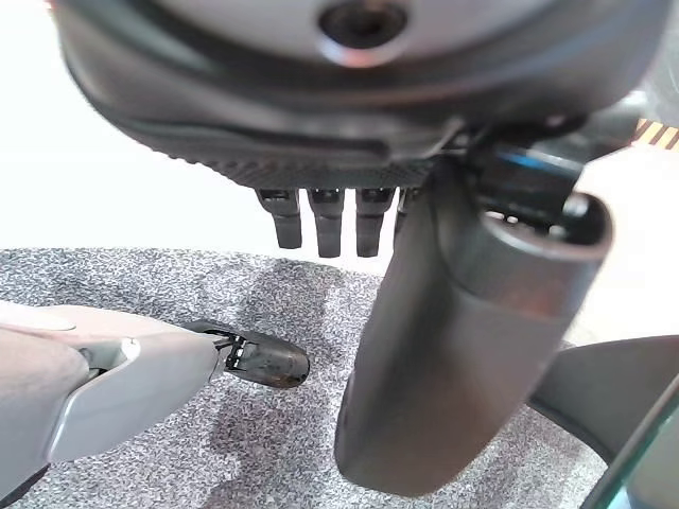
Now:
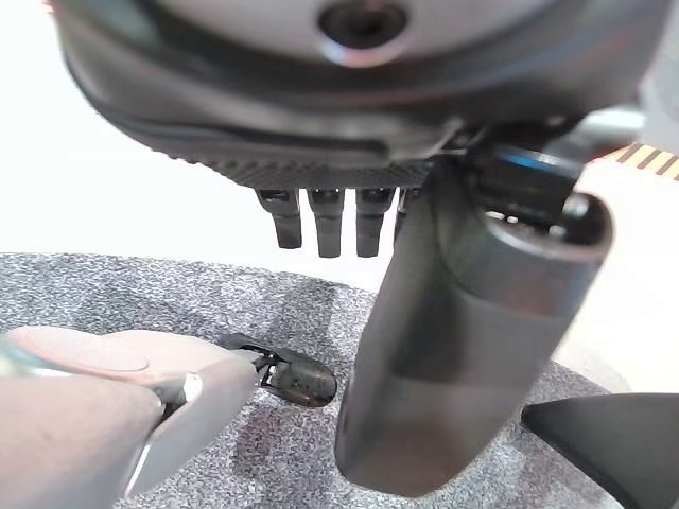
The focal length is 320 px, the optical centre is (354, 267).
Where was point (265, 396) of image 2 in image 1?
[235, 381]
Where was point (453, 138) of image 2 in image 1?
on the gripper
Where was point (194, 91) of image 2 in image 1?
on the gripper
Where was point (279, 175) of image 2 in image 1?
on the gripper
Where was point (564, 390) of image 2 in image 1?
hidden
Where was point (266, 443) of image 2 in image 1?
[240, 429]
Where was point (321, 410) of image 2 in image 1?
[296, 391]
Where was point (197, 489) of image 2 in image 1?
[170, 482]
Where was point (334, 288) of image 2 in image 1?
[300, 267]
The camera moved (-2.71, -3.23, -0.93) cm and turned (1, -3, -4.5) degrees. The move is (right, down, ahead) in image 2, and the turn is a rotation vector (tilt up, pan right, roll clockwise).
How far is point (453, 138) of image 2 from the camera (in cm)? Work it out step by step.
Same point in image 1: it moves with the camera, so can't triangulate
Depth by eye ≈ 5.5 cm
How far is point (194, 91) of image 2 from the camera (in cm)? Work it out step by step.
Same point in image 1: it moves with the camera, so can't triangulate
Depth by eye ≈ 4.8 cm
